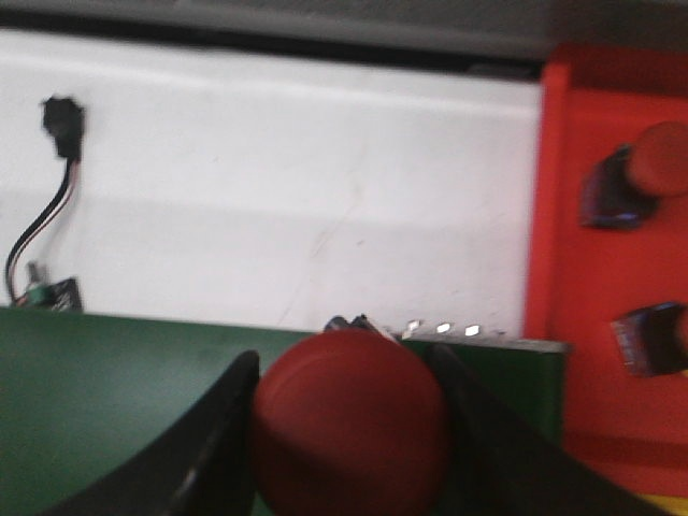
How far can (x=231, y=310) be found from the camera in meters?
0.320

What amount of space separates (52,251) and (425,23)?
260 mm

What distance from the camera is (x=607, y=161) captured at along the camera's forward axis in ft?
0.967

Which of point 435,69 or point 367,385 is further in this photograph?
point 435,69

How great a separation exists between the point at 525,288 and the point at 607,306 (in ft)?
0.200

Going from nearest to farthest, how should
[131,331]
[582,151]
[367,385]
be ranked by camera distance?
1. [367,385]
2. [131,331]
3. [582,151]

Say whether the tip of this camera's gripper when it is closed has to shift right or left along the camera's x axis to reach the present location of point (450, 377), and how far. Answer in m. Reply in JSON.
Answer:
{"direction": "right", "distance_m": 0.017}

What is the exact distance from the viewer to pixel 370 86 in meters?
0.351

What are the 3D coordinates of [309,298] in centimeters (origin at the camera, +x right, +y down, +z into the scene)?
(-1.9, 3.2, 32.2)

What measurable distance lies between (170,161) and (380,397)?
0.293m

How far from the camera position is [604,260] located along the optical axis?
319mm

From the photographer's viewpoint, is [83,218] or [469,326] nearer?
[469,326]

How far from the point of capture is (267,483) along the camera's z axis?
0.278 feet

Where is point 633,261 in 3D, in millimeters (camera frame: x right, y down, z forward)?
(175, 9, 318)

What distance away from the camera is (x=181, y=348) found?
0.812ft

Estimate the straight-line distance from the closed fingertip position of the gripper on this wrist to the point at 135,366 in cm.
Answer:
16.4

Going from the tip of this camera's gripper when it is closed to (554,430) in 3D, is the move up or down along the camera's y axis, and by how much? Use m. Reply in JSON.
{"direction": "down", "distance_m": 0.050}

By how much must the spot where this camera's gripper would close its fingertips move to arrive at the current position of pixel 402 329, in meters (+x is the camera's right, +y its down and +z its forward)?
(0.034, 0.018, 0.200)

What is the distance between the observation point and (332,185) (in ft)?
1.109

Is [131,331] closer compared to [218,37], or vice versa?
[131,331]

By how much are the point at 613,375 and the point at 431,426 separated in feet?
0.860

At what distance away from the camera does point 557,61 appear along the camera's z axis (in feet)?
1.040

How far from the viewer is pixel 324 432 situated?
85 mm

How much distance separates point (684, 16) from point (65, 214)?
14.22 inches

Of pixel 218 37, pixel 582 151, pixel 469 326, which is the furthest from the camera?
pixel 218 37

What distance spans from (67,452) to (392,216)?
0.696 feet

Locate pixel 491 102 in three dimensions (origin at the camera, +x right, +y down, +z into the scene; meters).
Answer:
(0.099, -0.093, 0.347)
